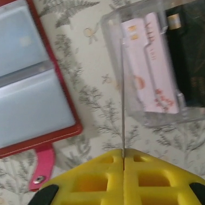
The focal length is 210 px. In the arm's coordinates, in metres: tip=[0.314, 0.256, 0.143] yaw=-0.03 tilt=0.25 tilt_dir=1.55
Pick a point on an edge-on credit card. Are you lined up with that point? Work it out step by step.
Edge-on credit card: at (123, 111)
Spot straight below the gripper: (121, 90)
Offset right in the picture ≈ 0.003 m
Offset up in the picture ≈ -0.022 m
Picture right, in the arm's axes = (cos(yaw), sin(yaw)) = (cos(-0.03), sin(-0.03)) = (1.000, -0.030)
Picture up, in the arm's axes = (-sin(yaw), cos(yaw)) = (0.030, 1.000)
Move = offset right × picture right + offset up × picture up = 0.003 × (1.000, -0.030) + (-0.022) × (0.030, 1.000) = (0.002, -0.022) m
Goal = tip + move = (0.314, 0.256) + (0.002, -0.022) = (0.316, 0.234) m
Distance to move = √(0.002² + (-0.022)²) = 0.022 m
Lined up (within 0.02 m)? 0.022 ≥ 0.02, so no
